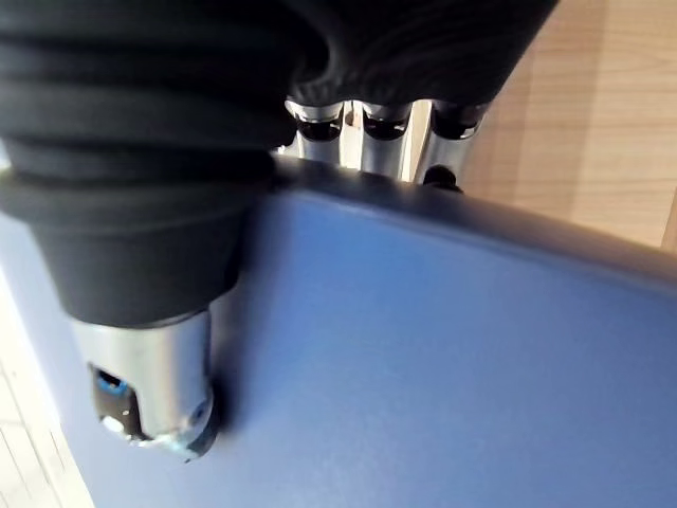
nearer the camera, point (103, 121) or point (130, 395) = point (103, 121)
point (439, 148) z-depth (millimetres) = 123
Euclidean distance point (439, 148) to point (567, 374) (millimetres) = 90
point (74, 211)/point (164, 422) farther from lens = point (164, 422)
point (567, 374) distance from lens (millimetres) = 65
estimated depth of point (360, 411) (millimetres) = 83
